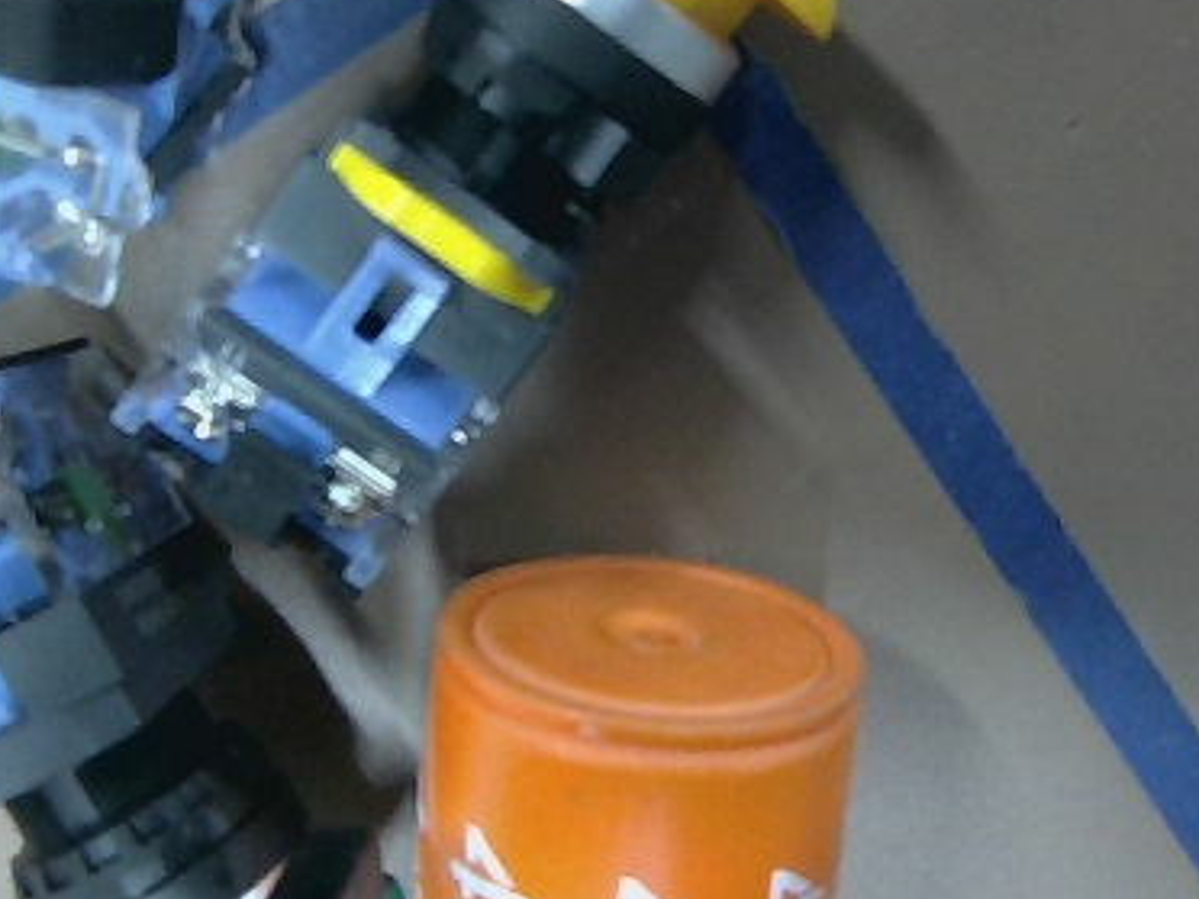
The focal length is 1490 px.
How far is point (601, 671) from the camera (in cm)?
14.7
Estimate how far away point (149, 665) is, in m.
0.151
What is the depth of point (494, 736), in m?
0.140
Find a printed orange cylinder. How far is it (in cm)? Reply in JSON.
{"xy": [639, 829], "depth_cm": 13.5}
